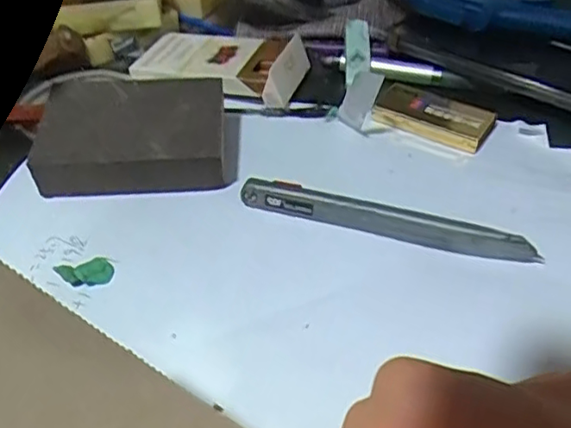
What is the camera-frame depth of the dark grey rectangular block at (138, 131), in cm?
33.5
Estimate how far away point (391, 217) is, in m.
0.293
